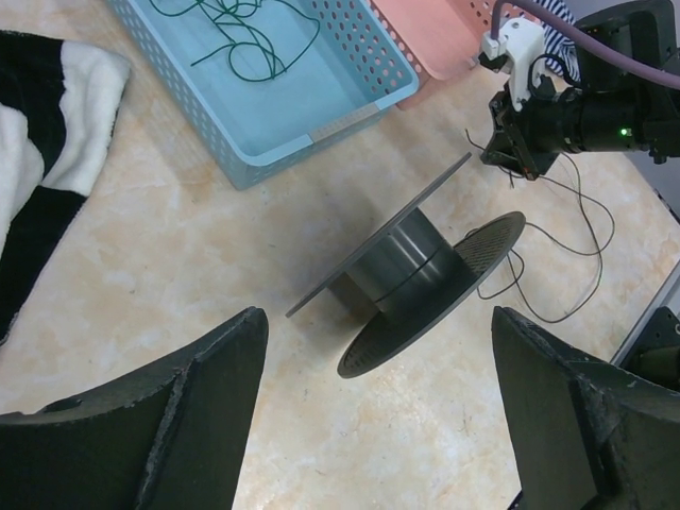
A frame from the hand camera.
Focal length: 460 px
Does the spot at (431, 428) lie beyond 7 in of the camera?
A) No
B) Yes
B
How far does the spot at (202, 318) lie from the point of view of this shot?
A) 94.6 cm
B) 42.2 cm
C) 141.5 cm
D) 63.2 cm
B
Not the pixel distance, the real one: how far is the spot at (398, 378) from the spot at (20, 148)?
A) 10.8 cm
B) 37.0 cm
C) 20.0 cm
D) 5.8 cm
B
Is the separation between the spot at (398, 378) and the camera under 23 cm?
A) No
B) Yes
A
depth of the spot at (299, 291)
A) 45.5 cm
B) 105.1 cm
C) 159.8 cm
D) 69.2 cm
A
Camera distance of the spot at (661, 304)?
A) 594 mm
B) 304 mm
A
